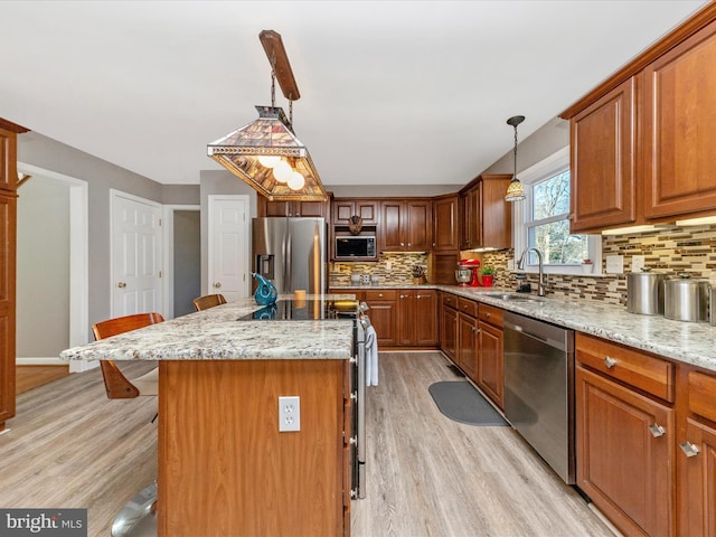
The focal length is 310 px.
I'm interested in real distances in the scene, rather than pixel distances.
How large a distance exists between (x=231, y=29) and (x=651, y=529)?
289cm

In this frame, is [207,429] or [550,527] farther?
[550,527]

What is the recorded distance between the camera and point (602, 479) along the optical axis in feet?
4.52

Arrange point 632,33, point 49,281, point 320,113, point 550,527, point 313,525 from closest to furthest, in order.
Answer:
point 313,525 < point 550,527 < point 632,33 < point 320,113 < point 49,281

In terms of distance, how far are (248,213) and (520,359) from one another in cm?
358

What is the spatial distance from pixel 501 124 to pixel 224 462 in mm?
3137

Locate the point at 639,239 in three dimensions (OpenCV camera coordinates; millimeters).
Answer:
(1746, -177, 1915)

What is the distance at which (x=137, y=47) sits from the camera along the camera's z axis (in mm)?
1789

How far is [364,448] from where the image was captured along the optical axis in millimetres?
1555

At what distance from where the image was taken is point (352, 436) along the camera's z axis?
5.21 feet

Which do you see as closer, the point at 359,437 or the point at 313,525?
the point at 313,525

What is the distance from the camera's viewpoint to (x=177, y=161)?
3.79m

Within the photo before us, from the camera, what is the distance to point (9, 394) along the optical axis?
2227mm

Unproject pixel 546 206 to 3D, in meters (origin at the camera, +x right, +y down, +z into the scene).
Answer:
(1.83, -0.60, 3.00)

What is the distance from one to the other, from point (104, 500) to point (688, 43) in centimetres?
341

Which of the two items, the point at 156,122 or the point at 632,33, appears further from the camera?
the point at 156,122

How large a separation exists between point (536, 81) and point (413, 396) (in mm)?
2593

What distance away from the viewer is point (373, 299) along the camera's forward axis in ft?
14.0

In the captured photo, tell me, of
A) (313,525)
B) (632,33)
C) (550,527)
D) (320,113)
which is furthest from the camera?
(320,113)

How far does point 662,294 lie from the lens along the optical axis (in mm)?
1649

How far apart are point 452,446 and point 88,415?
2.75 metres

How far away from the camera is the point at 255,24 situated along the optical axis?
161 cm

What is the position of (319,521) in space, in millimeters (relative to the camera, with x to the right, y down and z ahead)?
(-135, 887, 1080)
